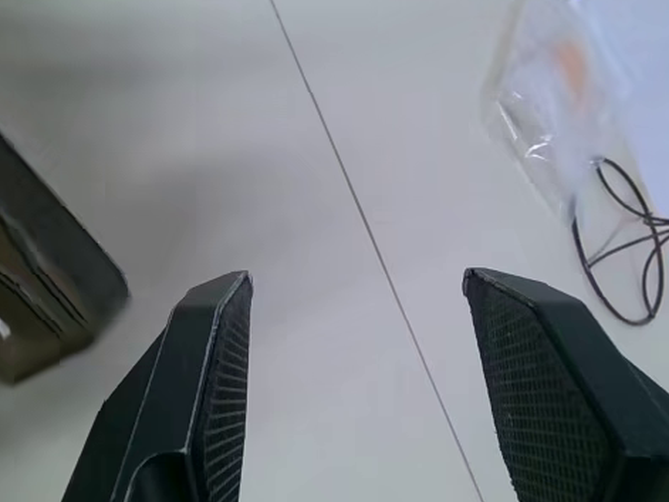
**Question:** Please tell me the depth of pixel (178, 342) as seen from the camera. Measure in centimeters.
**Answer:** approximately 7.1cm

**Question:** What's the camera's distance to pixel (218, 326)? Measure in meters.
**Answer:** approximately 0.075m

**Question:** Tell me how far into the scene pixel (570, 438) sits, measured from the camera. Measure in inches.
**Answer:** approximately 2.7in

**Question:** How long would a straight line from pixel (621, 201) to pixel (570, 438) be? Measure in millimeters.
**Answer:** approximately 612mm

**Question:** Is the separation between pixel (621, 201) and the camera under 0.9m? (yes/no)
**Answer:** yes

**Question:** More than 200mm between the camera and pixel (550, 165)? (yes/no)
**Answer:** yes

